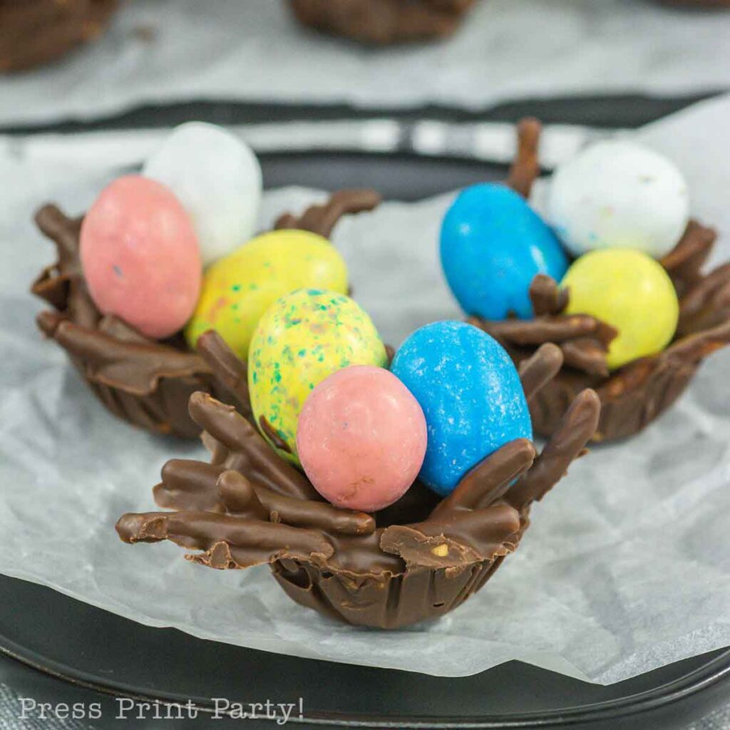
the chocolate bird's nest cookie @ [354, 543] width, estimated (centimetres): 6
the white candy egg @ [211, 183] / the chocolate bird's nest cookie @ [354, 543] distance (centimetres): 8
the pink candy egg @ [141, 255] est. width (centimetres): 2
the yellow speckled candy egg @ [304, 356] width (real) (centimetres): 2
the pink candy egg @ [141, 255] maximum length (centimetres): 3
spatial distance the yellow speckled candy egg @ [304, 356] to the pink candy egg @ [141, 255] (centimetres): 4
